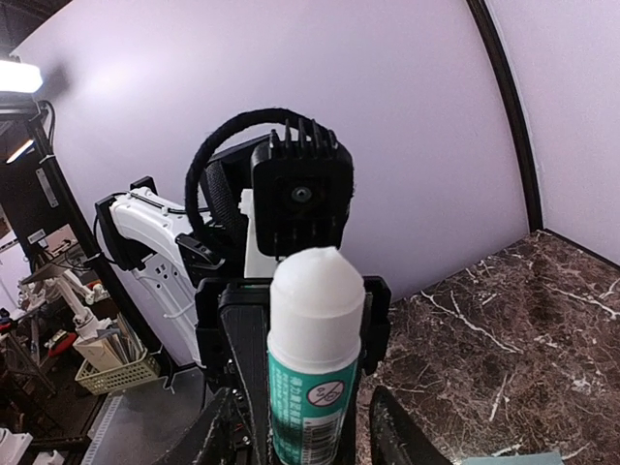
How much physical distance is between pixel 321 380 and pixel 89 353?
97.3 centimetres

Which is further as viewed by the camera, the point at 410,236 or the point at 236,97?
the point at 410,236

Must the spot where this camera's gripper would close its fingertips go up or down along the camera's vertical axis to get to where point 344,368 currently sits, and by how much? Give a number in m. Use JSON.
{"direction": "up", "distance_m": 0.020}

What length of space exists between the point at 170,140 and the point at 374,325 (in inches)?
22.72

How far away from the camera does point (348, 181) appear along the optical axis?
11.8cm

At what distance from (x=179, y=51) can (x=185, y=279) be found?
1.426 feet

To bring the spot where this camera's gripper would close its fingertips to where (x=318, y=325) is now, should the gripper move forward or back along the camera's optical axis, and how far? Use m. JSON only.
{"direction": "back", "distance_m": 0.026}

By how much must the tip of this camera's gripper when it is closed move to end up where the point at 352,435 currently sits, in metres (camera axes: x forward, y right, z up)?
(0.011, 0.018, -0.022)

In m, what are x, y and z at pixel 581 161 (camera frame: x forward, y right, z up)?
(0.483, 0.554, 0.142)

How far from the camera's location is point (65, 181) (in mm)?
609

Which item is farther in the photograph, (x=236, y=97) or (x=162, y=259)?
(x=236, y=97)

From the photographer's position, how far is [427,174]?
666 mm

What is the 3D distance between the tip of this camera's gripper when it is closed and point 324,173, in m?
0.076

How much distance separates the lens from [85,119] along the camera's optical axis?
1.890 feet

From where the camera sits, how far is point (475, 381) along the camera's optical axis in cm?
42.1

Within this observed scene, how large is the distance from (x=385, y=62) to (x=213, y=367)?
0.629 m

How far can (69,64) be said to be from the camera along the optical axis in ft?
1.746

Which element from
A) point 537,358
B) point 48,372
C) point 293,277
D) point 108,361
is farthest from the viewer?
point 48,372

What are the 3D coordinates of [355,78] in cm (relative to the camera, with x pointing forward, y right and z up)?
(59.8, 10.6, 30.2)

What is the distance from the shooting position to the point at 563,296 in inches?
18.15

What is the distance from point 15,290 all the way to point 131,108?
3.401 meters

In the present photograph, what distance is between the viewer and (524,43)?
1.623 ft

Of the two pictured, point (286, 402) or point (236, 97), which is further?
point (236, 97)

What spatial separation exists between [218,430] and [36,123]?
795 millimetres

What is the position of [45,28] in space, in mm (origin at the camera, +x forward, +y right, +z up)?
(493, -577, 461)

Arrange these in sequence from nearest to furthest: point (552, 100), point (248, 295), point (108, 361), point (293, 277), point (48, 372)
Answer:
point (293, 277) < point (248, 295) < point (552, 100) < point (108, 361) < point (48, 372)

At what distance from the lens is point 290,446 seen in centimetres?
8.7
